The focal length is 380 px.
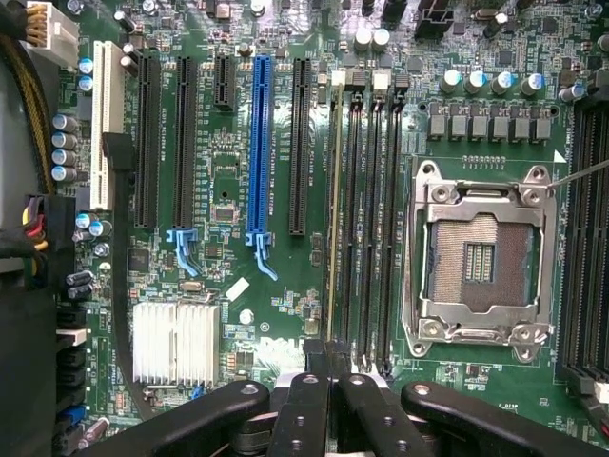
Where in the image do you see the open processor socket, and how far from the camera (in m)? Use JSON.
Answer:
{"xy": [480, 253], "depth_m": 0.192}

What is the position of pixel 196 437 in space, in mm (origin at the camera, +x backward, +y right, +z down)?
(-83, -24, 46)

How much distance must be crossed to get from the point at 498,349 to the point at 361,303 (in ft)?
0.249

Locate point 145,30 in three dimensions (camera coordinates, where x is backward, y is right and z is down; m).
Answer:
(-0.199, -0.085, -0.109)

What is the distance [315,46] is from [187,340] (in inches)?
6.55

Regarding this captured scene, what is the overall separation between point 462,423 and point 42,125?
228 millimetres

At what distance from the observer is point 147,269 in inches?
8.00

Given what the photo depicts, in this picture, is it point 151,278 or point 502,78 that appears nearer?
point 502,78

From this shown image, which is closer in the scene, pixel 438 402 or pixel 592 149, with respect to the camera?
pixel 438 402

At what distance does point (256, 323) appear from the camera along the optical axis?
20.1cm

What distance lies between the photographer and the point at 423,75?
7.55 inches

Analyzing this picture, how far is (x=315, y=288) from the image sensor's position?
198 mm

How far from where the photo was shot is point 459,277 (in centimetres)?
19.1

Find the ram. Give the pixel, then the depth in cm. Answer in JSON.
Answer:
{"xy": [335, 219], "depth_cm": 19.2}

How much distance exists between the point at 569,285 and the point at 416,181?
0.092 metres

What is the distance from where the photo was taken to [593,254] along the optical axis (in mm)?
185

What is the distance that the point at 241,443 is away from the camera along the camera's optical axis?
92 mm

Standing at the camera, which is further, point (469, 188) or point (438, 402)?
point (469, 188)

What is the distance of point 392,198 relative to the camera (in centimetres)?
19.3
